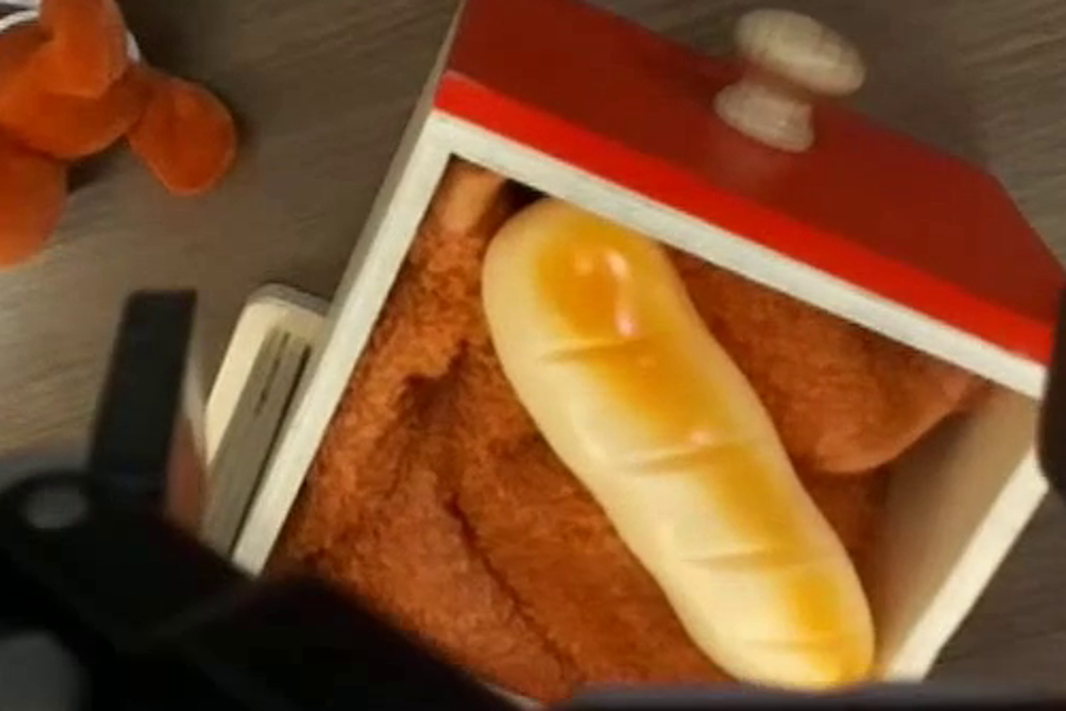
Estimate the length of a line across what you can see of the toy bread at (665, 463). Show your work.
Real size ≈ 3.1 cm
Edges: (598, 506), (762, 403)
Size in the image = sqrt((762 - 598)^2 + (506 - 403)^2) = 194 px
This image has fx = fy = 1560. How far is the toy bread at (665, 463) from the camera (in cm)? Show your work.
Distance from the camera = focal length * real size / size in the image = 1560 * 3.1 / 194 = 24.9 cm
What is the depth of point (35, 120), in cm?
32.0
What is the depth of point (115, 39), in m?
0.307
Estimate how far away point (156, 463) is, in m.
0.124
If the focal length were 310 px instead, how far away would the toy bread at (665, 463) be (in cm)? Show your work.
Distance from the camera = focal length * real size / size in the image = 310 * 3.1 / 194 = 5.0 cm
